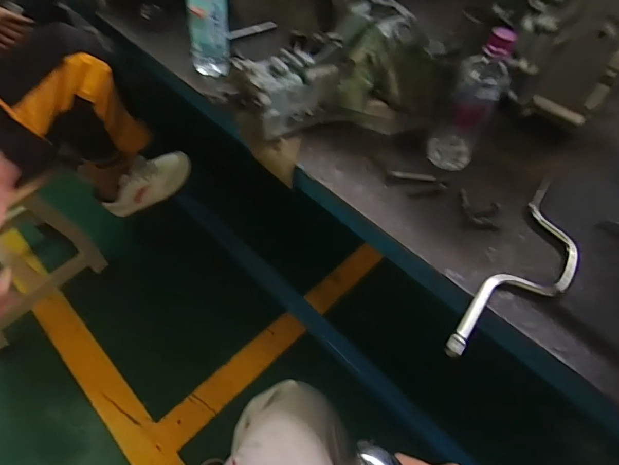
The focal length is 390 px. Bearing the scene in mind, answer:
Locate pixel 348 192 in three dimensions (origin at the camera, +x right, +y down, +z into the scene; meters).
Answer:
(0.057, -0.059, 0.578)

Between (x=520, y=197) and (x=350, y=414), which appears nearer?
(x=520, y=197)

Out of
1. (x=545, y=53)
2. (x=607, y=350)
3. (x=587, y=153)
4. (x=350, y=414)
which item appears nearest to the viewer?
(x=607, y=350)

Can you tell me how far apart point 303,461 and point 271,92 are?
512 millimetres

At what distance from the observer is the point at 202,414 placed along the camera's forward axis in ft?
3.324

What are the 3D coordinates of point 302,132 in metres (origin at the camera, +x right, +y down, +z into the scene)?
(-0.011, -0.164, 0.649)

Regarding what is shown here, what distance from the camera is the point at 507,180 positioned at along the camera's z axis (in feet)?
2.045

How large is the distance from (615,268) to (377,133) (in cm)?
39.8

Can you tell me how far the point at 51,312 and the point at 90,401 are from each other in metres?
0.300

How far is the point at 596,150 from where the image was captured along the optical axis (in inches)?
26.51

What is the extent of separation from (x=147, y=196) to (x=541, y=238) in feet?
3.172

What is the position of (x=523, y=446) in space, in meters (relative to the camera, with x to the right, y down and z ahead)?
(0.466, 0.466, 0.858)

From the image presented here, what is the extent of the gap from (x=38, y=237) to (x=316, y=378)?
42.30 inches

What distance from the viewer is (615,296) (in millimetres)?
511

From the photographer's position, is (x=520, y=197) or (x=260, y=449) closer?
(x=260, y=449)

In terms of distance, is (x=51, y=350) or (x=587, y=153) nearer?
(x=587, y=153)

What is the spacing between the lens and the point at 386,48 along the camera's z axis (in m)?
0.614

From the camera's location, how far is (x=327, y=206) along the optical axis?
1.977ft

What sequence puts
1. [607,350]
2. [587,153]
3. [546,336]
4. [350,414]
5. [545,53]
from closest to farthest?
[546,336], [607,350], [545,53], [587,153], [350,414]

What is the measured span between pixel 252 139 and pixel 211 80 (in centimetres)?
20.8

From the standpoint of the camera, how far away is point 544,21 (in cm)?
56.3

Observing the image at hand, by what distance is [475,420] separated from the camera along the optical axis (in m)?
0.959

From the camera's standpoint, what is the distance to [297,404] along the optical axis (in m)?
0.593
